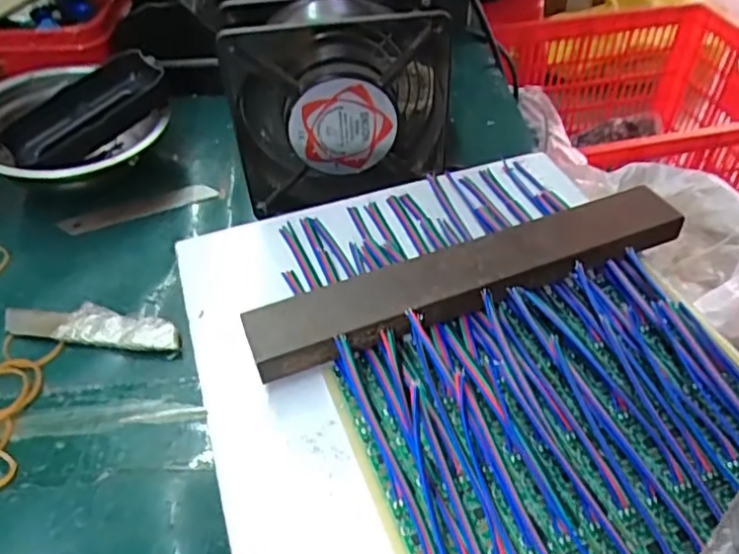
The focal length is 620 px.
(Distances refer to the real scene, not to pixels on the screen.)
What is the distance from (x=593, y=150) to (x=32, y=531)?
931 mm

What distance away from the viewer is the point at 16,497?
266 mm

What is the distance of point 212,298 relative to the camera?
296 mm

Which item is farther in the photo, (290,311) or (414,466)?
(290,311)

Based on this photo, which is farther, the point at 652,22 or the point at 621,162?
the point at 652,22

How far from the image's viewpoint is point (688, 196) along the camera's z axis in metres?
0.95

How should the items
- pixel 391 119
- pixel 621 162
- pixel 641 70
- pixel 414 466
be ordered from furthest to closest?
pixel 641 70 → pixel 621 162 → pixel 391 119 → pixel 414 466

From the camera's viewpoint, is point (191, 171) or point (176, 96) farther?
point (176, 96)

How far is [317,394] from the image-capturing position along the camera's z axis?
25.8cm

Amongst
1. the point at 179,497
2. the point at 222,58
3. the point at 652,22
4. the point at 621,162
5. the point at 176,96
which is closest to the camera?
the point at 179,497

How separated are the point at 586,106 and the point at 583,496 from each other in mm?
1518

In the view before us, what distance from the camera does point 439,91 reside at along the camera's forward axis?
1.111 feet

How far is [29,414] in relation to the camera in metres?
0.29

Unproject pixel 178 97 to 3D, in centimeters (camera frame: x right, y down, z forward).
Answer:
(-14.9, -14.0, 48.2)

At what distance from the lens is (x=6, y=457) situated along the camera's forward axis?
0.28 metres

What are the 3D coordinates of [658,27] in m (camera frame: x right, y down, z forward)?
(0.698, -0.602, 1.494)

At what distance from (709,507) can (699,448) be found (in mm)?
23

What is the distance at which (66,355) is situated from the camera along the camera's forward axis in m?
0.32

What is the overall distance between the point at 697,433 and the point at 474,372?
8.7cm

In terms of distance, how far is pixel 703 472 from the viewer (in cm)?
22.7

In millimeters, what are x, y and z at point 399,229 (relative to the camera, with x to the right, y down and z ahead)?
(16, -25, 327)

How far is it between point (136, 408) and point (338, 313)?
0.12 m

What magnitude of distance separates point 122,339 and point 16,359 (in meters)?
0.05
